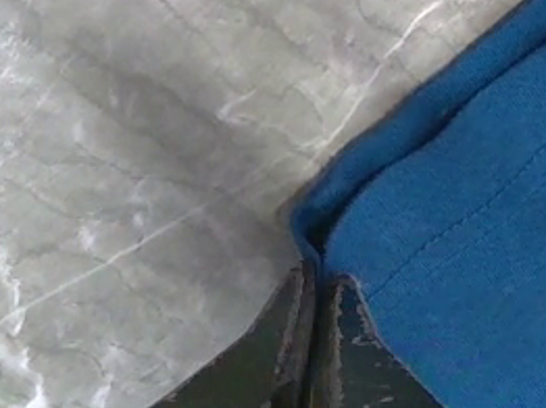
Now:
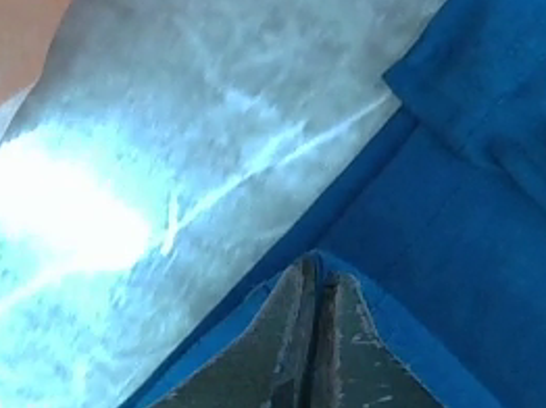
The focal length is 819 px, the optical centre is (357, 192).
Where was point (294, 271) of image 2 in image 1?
on the gripper
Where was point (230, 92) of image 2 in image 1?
out of view
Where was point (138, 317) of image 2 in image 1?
out of view
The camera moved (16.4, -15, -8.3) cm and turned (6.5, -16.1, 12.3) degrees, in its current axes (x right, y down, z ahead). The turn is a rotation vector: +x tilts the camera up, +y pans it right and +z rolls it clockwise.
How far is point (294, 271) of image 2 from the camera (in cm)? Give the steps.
Same point in image 1: it moves with the camera, so can't triangulate
Estimated depth ≈ 14.4 cm
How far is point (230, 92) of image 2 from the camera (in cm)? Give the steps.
Same point in image 1: out of view, so can't triangulate
Estimated depth ≈ 19.7 cm
